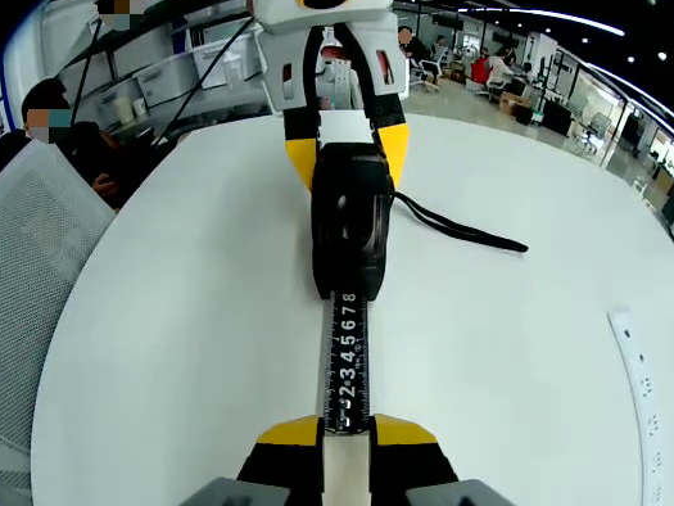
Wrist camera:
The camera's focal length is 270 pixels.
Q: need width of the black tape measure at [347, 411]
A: Approx. 0.8 inches.
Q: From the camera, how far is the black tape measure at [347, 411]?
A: Approx. 4.9 inches.
